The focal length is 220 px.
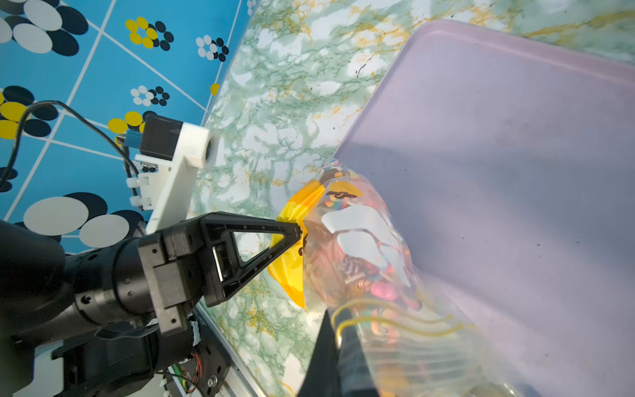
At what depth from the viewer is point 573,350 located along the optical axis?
0.185 m

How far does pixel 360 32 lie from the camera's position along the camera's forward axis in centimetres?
35.0

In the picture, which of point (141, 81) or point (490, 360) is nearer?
point (490, 360)

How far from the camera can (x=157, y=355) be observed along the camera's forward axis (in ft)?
1.061

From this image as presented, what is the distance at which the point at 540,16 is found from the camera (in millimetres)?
244

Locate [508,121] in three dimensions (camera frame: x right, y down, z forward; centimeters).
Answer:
(19.0, -7.2, 23.6)

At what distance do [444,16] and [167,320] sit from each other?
42.5 cm

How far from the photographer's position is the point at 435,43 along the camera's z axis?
28.9cm

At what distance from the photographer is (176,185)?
0.178 metres

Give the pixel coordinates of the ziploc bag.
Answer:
(358, 219)

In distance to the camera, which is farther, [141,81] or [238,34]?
[238,34]

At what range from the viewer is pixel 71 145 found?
1.313 feet

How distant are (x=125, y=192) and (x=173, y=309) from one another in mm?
487

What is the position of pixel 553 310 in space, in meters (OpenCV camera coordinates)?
(0.196, 0.096, 0.194)

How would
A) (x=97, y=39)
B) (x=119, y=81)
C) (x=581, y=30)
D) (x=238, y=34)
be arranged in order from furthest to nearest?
1. (x=238, y=34)
2. (x=119, y=81)
3. (x=97, y=39)
4. (x=581, y=30)

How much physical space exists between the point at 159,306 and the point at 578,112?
1.274 feet

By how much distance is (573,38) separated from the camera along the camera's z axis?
22.7 centimetres

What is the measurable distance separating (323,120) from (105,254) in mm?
285
